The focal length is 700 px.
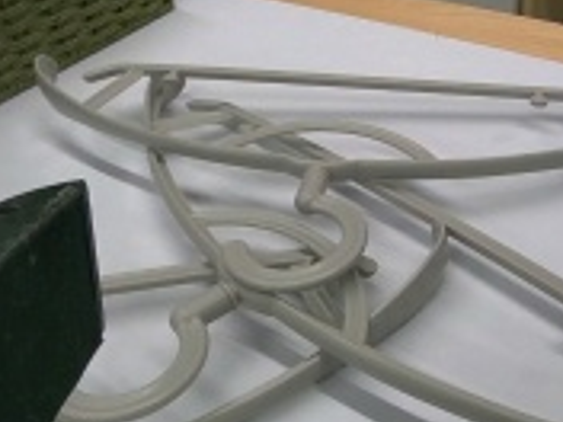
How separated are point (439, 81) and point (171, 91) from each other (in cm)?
18.0

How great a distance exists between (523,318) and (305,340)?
0.095m

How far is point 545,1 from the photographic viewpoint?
61.31 inches

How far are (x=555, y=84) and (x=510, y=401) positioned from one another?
9.52 inches

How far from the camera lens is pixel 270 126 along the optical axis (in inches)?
16.68

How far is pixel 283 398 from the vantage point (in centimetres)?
28.4

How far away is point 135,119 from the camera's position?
18.65 inches

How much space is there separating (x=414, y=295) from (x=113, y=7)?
378 millimetres

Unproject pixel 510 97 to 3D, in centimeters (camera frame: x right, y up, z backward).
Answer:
(14.3, 7.1, -41.9)

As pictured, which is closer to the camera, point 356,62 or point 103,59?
point 356,62

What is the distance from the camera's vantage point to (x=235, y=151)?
1.285ft

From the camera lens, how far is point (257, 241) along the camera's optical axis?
1.189 ft

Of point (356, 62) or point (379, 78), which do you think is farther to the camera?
point (356, 62)

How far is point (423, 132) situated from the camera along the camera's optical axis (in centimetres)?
41.3

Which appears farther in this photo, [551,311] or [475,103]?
[475,103]

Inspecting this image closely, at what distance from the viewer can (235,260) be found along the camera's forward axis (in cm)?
30.8

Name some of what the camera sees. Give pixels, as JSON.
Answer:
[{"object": "hangers", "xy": [321, 244]}]

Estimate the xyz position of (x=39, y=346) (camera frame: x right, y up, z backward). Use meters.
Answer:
(-0.025, -0.014, -0.078)
